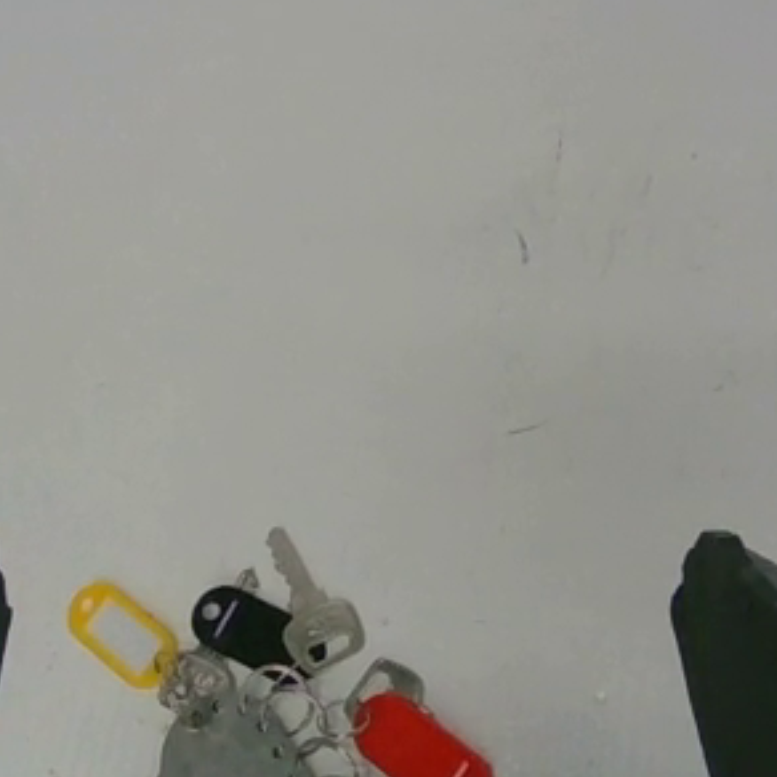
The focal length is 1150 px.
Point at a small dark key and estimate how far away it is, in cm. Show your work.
Position in the image: (235, 621)
Edges: (199, 604), (287, 648)
Apparent size = sqrt((287 - 199)^2 + (648 - 604)^2) = 98 px
Real size ≈ 3.5 cm
Distance = focal length * real size / apparent size = 1150 * 3.5 / 98 = 41.1 cm
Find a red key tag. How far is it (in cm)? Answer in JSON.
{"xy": [408, 746], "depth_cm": 35.7}
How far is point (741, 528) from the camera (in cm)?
35.6
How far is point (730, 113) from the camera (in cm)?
40.9
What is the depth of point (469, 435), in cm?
39.5
